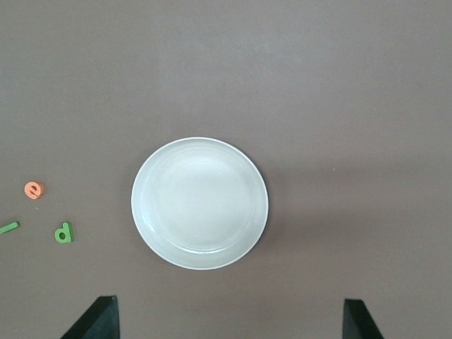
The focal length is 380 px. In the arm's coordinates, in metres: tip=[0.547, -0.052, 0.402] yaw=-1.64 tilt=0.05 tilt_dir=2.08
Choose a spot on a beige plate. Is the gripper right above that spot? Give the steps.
Beige plate: pixel (199, 202)
Going straight down, the gripper lands at: (259, 172)
Error right in the image ≈ -0.092 m
Error up in the image ≈ -0.048 m
Image right, in the arm's axes = (cos(yaw), sin(yaw)) = (cos(-1.64), sin(-1.64)) = (-0.069, -0.998)
Image up, in the arm's axes = (-sin(yaw), cos(yaw)) = (0.998, -0.069)
Move = error right × image right + error up × image up = -0.092 × (-0.069, -0.998) + (-0.048) × (0.998, -0.069) = (-0.042, 0.095) m
New position = tip + move = (0.547, -0.052) + (-0.042, 0.095) = (0.505, 0.043) m
Length of the move = √((-0.042)² + 0.095²) = 0.104 m
Lined up (within 0.02 m)? 0.104 ≥ 0.02, so no
